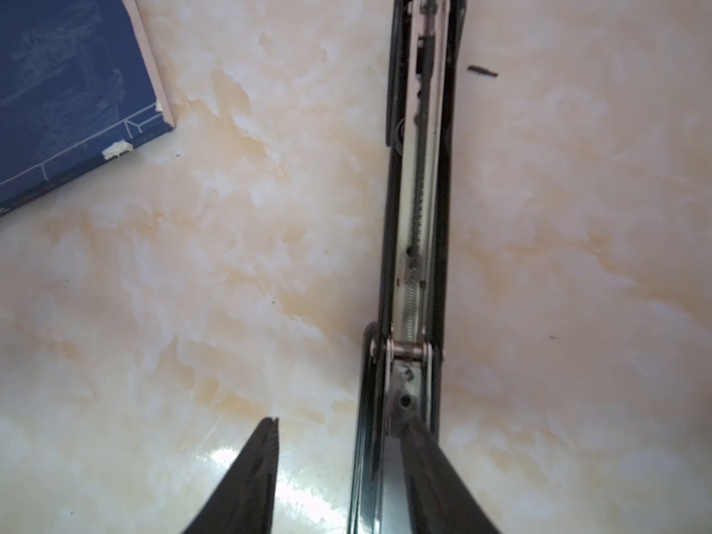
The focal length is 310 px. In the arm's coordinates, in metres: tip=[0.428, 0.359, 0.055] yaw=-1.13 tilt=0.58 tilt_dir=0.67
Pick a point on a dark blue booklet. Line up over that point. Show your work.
Dark blue booklet: at (32, 94)
Going straight down, the gripper lands at: (349, 390)
Error right in the image ≈ -0.157 m
Error up in the image ≈ 0.135 m
Image right, in the arm's axes = (cos(yaw), sin(yaw)) = (cos(-1.13), sin(-1.13)) = (0.427, -0.904)
Image up, in the arm's axes = (-sin(yaw), cos(yaw)) = (0.904, 0.427)
Move = error right × image right + error up × image up = -0.157 × (0.427, -0.904) + 0.135 × (0.904, 0.427) = (0.055, 0.200) m
Target = tip + move = (0.428, 0.359) + (0.055, 0.200) = (0.483, 0.559) m
Distance to move = √(0.055² + 0.200²) = 0.207 m
Lined up to begin with (within 0.02 m)? 0.207 ≥ 0.02, so no
